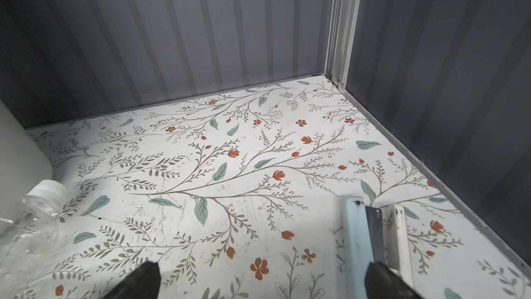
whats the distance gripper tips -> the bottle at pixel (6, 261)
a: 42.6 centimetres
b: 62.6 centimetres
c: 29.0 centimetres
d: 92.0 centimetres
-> c
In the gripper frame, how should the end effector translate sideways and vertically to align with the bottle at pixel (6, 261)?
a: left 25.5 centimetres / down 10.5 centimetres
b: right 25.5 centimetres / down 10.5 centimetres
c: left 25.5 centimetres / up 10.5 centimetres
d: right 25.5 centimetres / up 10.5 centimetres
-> a
